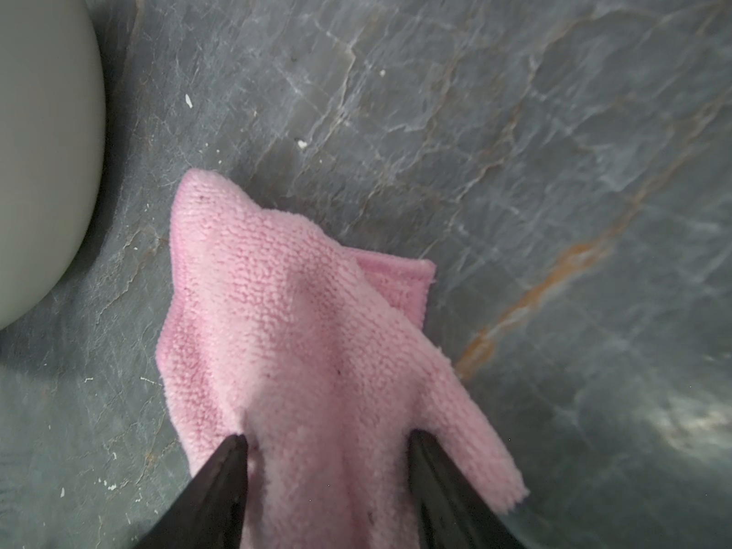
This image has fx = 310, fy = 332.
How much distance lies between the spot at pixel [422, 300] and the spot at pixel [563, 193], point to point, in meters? They're about 0.05 metres apart.
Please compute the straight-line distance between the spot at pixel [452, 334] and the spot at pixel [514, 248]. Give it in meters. My estimate is 0.03 metres.
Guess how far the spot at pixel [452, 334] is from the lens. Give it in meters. About 0.10 metres from the camera.
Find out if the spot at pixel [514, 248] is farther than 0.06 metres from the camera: yes
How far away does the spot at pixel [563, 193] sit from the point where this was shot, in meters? 0.09 metres from the camera.
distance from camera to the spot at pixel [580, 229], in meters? The spot at pixel [580, 229] sits about 0.09 metres away.
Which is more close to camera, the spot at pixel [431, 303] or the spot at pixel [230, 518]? The spot at pixel [230, 518] is closer.
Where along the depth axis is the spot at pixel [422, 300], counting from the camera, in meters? It's about 0.10 metres away.
